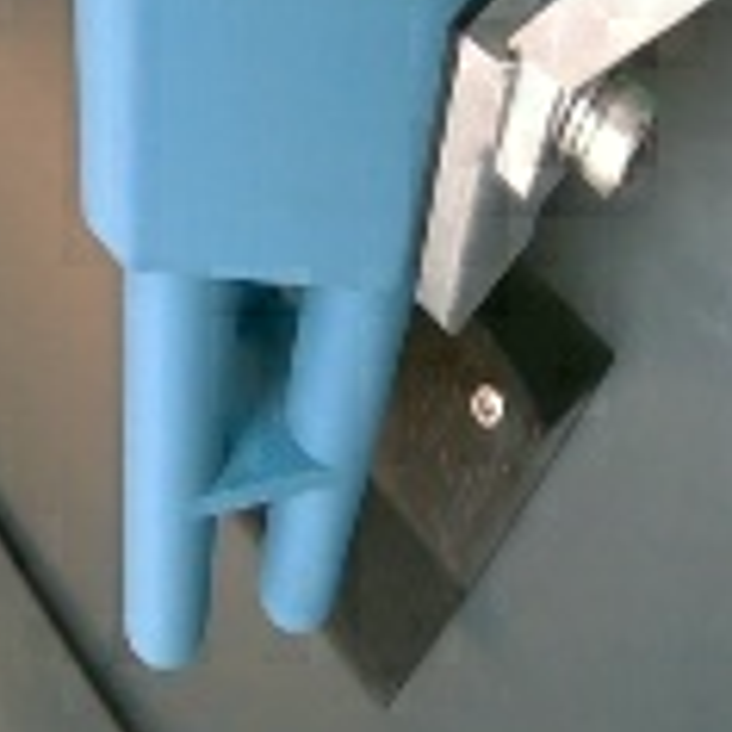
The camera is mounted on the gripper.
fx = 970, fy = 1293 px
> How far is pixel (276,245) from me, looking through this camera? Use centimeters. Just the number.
14.4
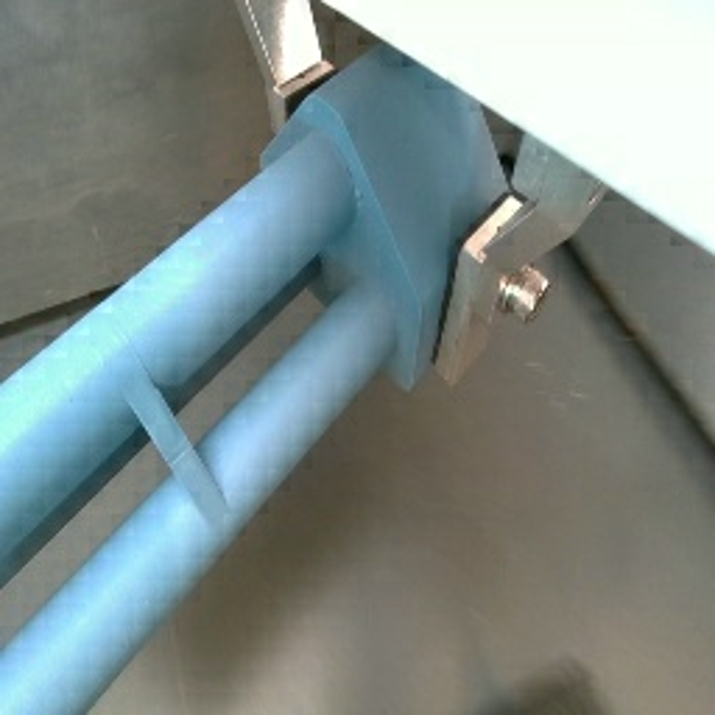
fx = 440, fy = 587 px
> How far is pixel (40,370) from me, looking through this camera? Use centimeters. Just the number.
8.7
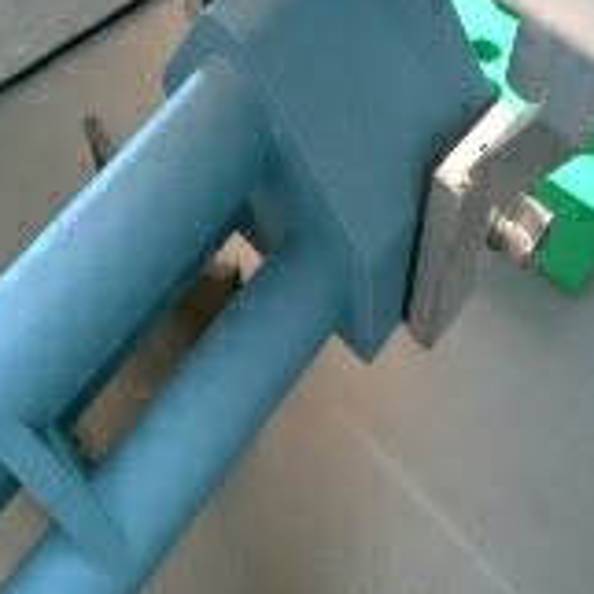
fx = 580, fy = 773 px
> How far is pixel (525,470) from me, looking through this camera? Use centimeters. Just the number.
28.6
